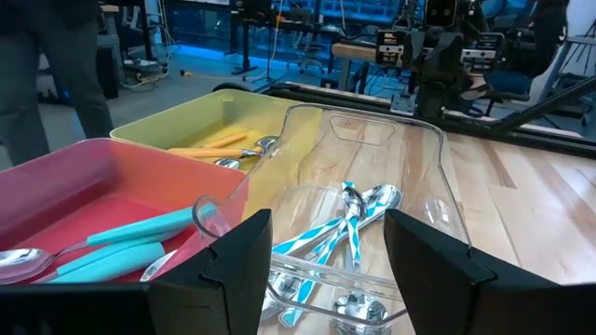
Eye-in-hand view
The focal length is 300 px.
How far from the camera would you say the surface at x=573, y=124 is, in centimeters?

329.9 centimeters

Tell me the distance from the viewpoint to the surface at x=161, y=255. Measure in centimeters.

25.2 centimeters

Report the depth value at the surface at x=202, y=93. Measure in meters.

3.298 meters

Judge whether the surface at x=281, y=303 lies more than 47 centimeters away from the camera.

No

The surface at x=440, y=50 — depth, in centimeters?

42.6 centimeters

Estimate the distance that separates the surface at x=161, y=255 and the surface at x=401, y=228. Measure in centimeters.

22.6 centimeters

